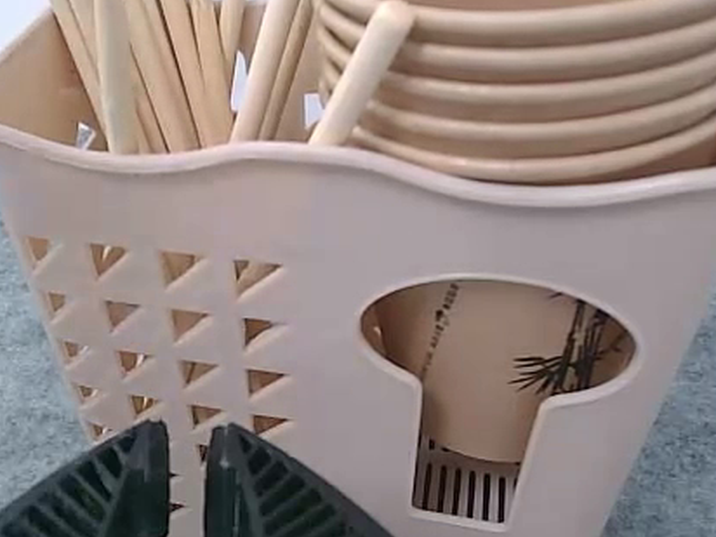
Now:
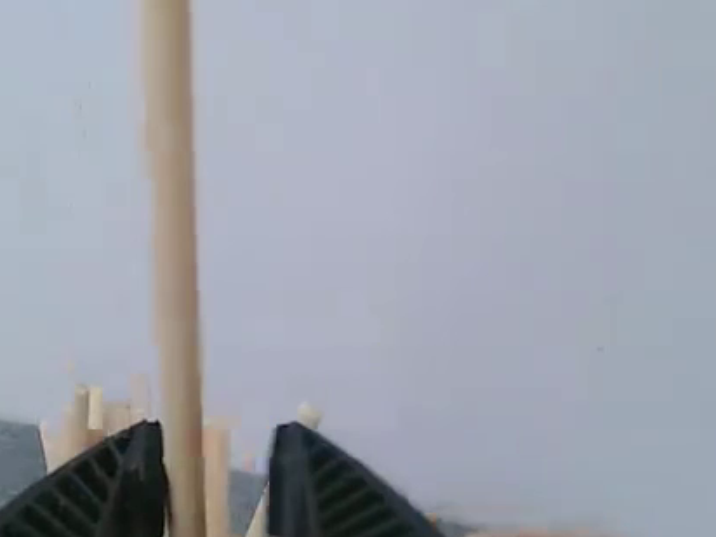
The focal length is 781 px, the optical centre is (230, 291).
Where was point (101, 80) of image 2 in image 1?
out of view
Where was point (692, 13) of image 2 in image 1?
out of view
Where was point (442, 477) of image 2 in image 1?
hidden
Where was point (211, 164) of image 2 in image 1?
out of view
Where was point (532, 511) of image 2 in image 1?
hidden
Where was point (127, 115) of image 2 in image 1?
out of view
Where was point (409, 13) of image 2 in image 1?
out of view
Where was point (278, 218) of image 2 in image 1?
out of view
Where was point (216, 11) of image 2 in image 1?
out of view
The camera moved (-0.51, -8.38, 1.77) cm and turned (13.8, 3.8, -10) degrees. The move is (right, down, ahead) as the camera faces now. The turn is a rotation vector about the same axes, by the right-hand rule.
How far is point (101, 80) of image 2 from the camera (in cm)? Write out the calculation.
Match in image 1: out of view, so can't triangulate
Estimated depth ≈ 36.9 cm
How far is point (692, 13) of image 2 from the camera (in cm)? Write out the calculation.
Match in image 1: out of view, so can't triangulate
Estimated depth ≈ 30.6 cm
